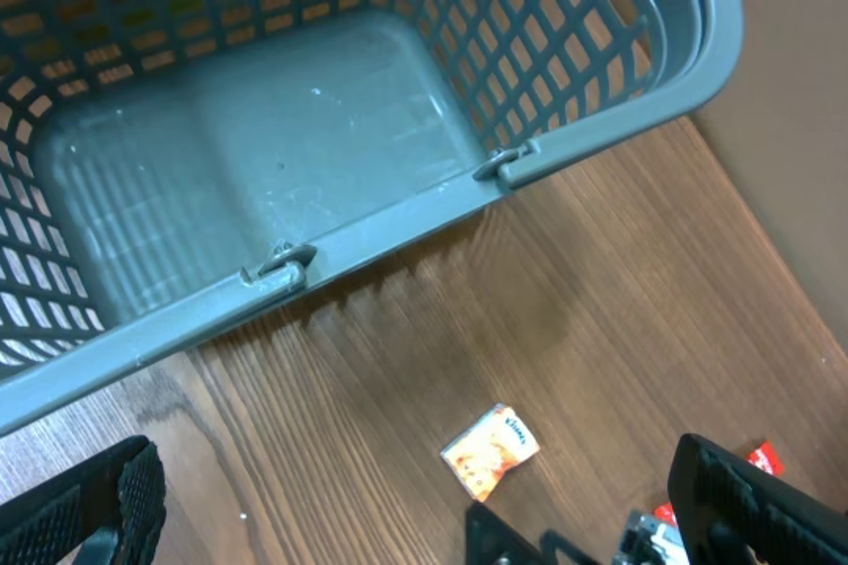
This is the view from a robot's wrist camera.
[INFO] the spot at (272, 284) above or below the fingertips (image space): above
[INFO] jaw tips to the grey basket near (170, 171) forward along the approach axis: 0.364 metres
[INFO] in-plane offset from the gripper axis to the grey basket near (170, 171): left by 0.213 metres and down by 0.034 metres
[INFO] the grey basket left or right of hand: left
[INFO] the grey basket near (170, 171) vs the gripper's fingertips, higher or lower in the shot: higher
